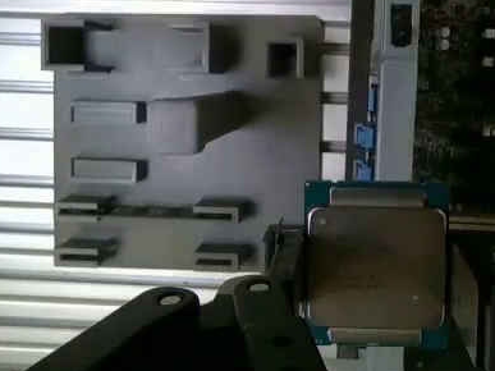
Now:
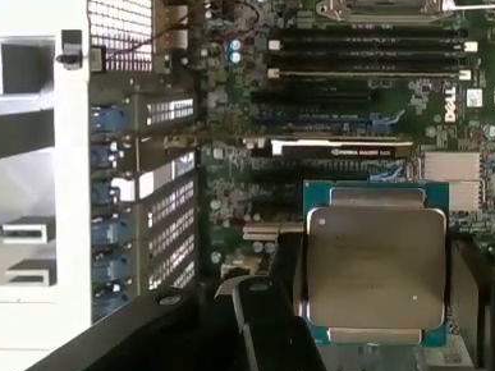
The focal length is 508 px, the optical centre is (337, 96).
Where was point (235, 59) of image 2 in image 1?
[444, 46]
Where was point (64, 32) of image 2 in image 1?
[393, 7]
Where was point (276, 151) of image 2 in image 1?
out of view
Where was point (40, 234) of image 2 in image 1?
[230, 217]
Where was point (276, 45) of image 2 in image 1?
[492, 33]
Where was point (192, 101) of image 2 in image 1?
hidden
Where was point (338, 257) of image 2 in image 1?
moved
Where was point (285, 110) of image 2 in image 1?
[486, 100]
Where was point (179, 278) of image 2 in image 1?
hidden
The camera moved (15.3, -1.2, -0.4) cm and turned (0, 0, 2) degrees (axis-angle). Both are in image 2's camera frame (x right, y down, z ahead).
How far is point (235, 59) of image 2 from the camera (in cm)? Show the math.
In image 1: (444, 46)
Lens distortion: small
Without the rotation = (444, 46) rotated by (0, 0, -2) degrees = (442, 42)
Disparity in x = 442 - 235 = 207 px
Pixels from centre = 442 - 337 = 105 px
Depth = (focal length · move right - pixels from centre · move ahead) / disparity = (508 · 15.3 - 105 · (-0.4)) / 207 = (7772.4 - (-42)) / 207 = 7814.4 / 207 = 37.8 cm
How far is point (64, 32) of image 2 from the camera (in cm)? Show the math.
In image 1: (393, 7)
Lens distortion: small
Without the rotation = (393, 7) rotated by (0, 0, -2) degrees = (390, 5)
Disparity in x = 390 - 64 = 326 px
Pixels from centre = 390 - 337 = 53 px
Depth = (focal length · move right - pixels from centre · move ahead) / disparity = (508 · 15.3 - 53 · (-0.4)) / 326 = (7772.4 - (-21.2)) / 326 = 7793.6 / 326 = 23.9 cm
